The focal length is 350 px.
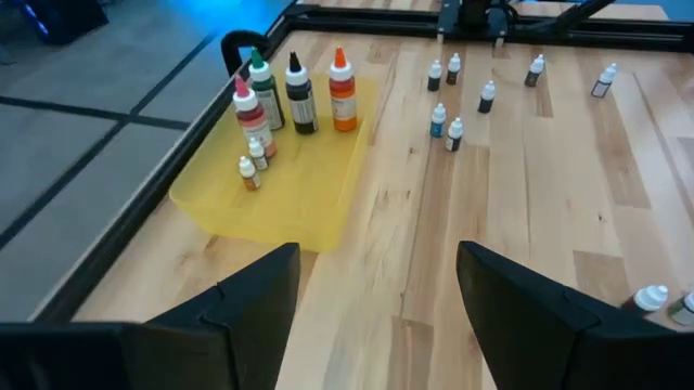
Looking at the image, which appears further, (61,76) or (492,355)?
(61,76)

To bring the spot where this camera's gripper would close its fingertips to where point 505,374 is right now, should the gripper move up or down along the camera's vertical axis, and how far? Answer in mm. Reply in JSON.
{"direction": "down", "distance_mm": 21}

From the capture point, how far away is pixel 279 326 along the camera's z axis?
0.281 feet

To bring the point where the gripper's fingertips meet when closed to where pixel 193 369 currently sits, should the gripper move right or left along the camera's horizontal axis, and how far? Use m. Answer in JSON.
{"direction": "left", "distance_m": 0.032}

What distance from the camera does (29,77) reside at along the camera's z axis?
2.481 m

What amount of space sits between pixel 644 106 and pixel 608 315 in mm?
614

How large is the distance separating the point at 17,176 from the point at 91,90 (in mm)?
782

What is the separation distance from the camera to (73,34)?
282.7 centimetres

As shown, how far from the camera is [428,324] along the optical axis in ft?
1.081

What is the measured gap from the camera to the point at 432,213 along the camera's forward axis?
0.411m

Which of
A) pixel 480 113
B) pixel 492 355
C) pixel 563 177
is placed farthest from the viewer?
pixel 480 113

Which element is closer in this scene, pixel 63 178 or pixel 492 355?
pixel 492 355

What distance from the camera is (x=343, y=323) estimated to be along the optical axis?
336mm

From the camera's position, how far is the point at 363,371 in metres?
0.308

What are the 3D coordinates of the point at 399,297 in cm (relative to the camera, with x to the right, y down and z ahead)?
(5.0, 9.8, 34.9)

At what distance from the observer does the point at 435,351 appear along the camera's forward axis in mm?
314

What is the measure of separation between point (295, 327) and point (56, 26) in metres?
3.626

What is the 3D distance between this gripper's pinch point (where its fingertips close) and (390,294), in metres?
0.256

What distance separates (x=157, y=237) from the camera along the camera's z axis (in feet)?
1.362

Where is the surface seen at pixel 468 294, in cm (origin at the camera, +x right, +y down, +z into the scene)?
(3.3, 2.6, 9.7)

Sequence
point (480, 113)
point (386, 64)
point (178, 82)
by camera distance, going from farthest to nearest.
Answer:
point (178, 82) → point (386, 64) → point (480, 113)

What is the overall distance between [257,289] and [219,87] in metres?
2.401

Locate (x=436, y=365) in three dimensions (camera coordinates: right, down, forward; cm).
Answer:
(7.6, 14.7, 30.6)

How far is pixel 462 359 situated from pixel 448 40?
1.901 feet

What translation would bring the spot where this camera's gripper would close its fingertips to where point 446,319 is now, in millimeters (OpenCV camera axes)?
(82, 95, 222)

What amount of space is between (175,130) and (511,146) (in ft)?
6.353

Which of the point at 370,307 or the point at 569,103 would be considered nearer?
the point at 370,307
